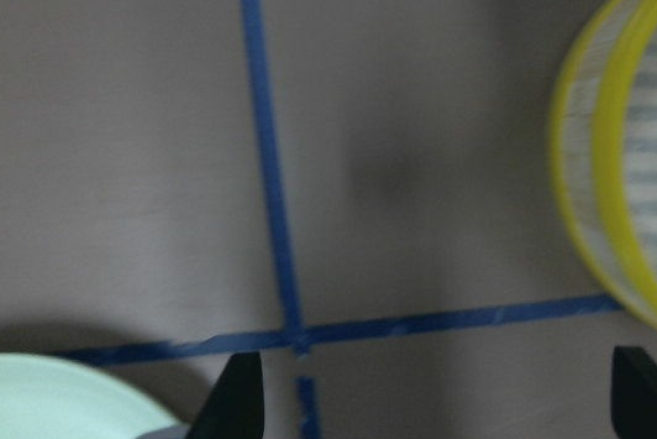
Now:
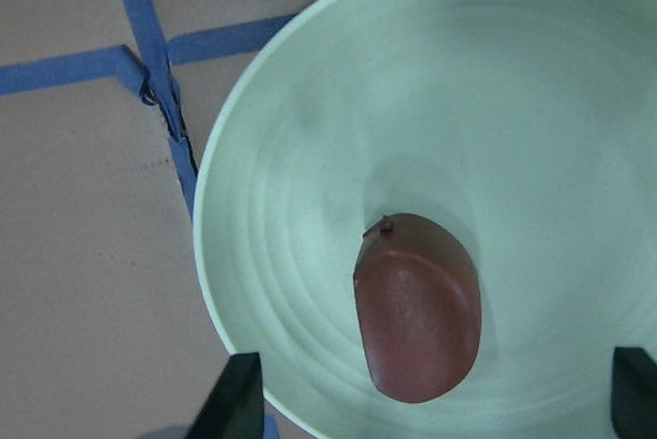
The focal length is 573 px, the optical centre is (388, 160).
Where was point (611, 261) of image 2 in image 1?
out of view
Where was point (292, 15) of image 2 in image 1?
out of view
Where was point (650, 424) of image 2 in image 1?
on the gripper
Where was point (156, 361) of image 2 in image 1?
out of view
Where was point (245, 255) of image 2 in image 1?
out of view
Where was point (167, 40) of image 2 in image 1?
out of view
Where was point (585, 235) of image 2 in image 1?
out of view
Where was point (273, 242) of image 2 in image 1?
out of view
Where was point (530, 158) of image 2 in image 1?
out of view
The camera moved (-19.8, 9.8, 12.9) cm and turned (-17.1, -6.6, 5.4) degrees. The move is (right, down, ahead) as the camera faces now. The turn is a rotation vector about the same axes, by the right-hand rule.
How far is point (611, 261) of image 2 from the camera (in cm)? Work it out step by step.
Match in image 1: out of view, so can't triangulate
Estimated depth: about 21.8 cm
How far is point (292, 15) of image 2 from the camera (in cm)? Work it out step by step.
Match in image 1: out of view, so can't triangulate
Estimated depth: about 19.5 cm
